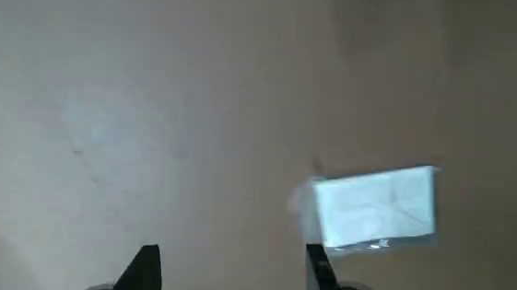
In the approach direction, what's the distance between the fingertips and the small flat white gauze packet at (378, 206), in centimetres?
13.4 cm.

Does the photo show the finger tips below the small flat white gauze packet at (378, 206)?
Yes.

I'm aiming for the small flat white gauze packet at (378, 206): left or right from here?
Right.

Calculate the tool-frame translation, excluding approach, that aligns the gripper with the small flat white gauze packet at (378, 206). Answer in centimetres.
Right by 10.9 cm, down by 2.4 cm.

